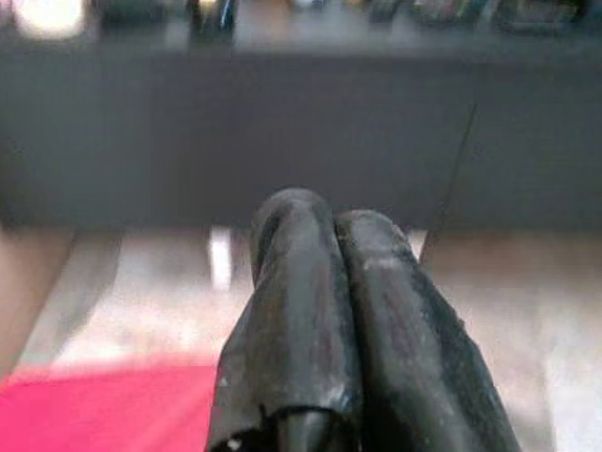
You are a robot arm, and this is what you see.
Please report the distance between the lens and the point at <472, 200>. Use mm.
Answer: About 869 mm
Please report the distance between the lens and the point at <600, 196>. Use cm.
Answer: About 87 cm
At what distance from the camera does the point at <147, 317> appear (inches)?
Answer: About 40 in
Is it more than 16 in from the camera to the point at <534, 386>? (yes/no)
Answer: Yes
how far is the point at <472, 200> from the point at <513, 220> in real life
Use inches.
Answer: About 4 in
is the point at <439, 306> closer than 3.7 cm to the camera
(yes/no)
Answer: No
